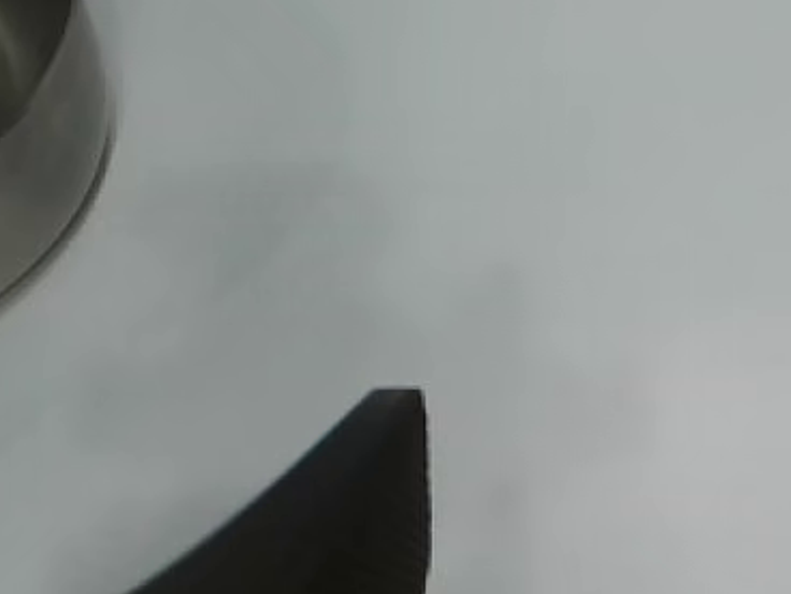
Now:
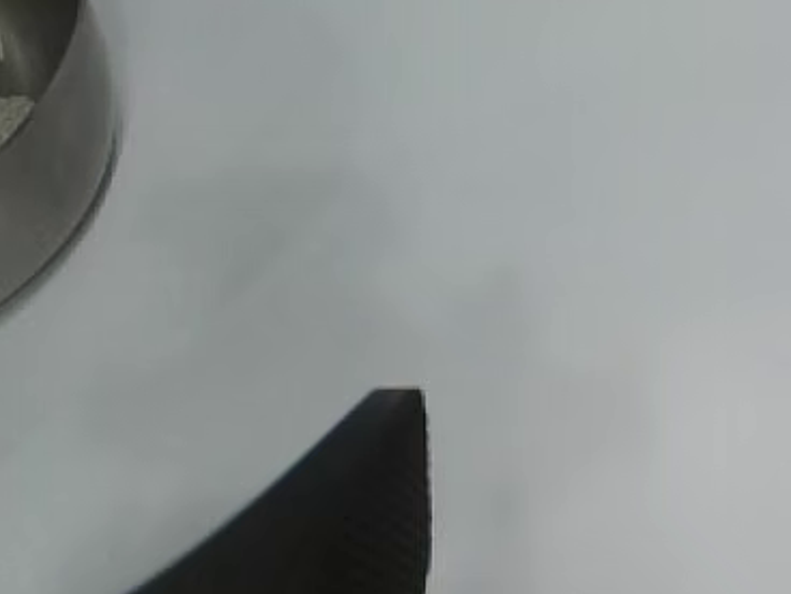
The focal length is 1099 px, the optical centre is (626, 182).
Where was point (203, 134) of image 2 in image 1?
[197, 131]
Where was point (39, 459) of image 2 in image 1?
[32, 458]
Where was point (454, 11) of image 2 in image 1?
[450, 8]
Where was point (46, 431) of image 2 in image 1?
[39, 429]
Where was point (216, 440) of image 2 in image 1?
[210, 438]
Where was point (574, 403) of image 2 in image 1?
[572, 401]
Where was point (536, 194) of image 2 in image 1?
[533, 192]
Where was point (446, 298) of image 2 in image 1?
[442, 295]
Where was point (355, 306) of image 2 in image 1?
[351, 304]
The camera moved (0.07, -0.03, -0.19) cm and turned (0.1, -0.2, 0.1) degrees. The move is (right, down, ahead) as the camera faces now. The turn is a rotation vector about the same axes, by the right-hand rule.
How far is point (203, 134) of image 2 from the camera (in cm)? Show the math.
Same point in image 1: (197, 131)
Lens distortion: small
Corrected for the turn = (197, 131) rotated by (-0.1, 0.2, -0.1) degrees = (201, 134)
Shift in x = 201 - 203 = -2 px, too small to triangulate
Estimated depth ~ 45.1 cm
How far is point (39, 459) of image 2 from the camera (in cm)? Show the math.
Same point in image 1: (32, 458)
Lens distortion: too large to triangulate
Estimated depth ~ 35.7 cm
